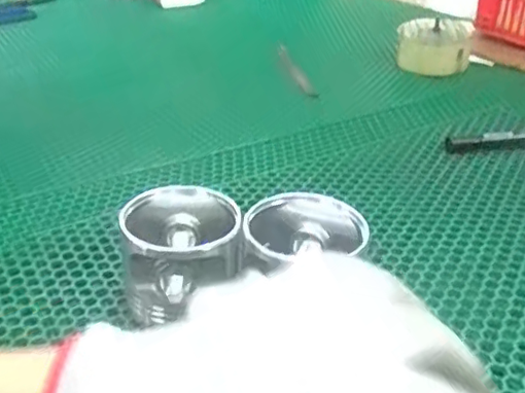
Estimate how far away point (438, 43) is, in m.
0.823
